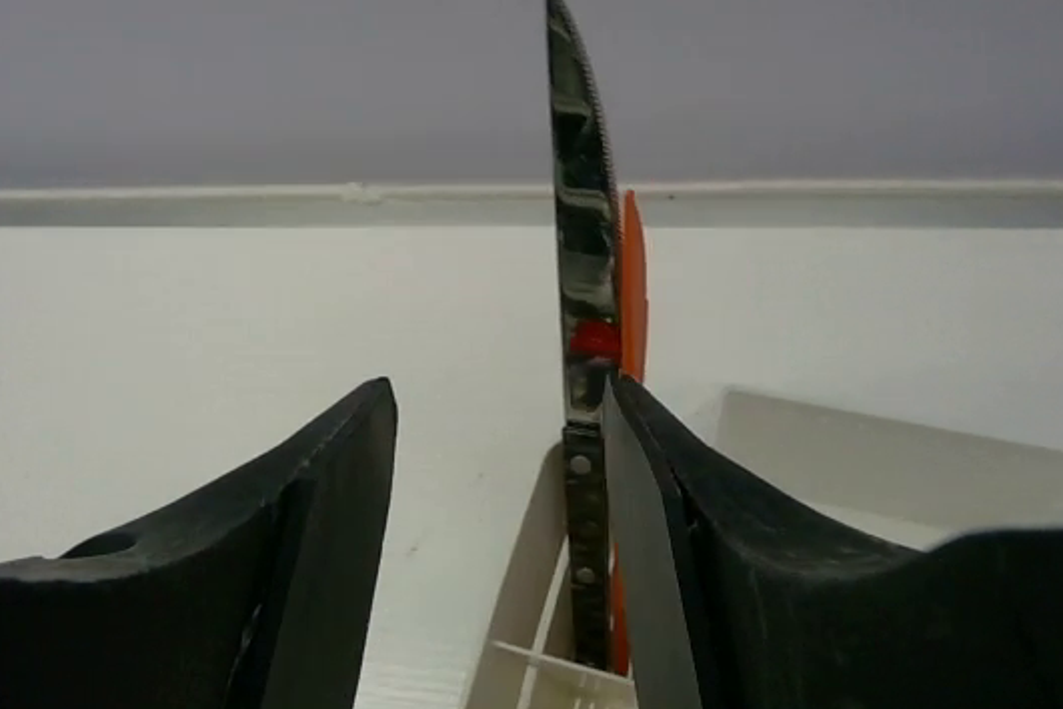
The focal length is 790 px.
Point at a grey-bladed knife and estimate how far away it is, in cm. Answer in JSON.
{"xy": [575, 205], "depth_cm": 18.3}
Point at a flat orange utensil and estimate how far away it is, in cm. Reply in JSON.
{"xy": [631, 287], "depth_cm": 20.1}
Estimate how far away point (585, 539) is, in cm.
22.3
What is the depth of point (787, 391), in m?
0.361
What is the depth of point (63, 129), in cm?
50.1
